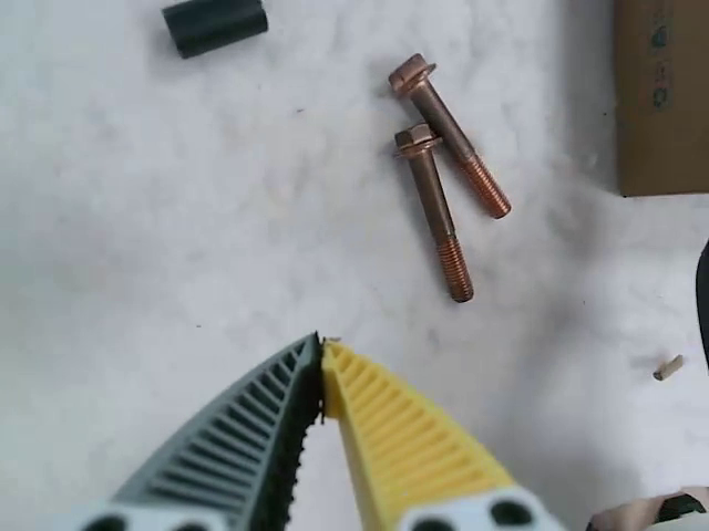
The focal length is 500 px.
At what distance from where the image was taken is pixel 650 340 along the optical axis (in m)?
0.228

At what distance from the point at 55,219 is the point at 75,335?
45mm

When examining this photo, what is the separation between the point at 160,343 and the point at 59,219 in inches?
2.37

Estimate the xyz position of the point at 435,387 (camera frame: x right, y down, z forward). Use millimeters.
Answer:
(34, 51, 213)

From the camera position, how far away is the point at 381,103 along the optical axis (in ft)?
0.674

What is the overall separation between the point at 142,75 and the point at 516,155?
155mm

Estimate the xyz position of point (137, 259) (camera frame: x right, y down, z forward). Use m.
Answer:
(-0.085, -0.004, 0.195)

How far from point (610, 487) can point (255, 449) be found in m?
0.203

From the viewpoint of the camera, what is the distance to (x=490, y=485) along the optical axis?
82 mm

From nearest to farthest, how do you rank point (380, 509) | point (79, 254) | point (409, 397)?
point (380, 509)
point (409, 397)
point (79, 254)

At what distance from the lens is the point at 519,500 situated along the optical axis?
0.078m

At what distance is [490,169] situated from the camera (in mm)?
213

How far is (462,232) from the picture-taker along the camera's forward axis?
0.212 metres

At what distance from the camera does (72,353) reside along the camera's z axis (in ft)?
0.631

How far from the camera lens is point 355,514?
210mm

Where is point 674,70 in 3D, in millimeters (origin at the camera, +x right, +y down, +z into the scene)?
(120, -75, 188)

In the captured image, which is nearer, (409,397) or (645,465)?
(409,397)

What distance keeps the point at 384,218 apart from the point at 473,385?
0.267ft

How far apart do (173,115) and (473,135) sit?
0.122 meters

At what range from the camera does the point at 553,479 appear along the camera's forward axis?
0.732 feet

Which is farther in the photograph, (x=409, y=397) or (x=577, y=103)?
(x=577, y=103)

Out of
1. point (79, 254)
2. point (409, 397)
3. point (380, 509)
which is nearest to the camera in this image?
point (380, 509)

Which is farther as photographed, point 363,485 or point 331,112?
point 331,112
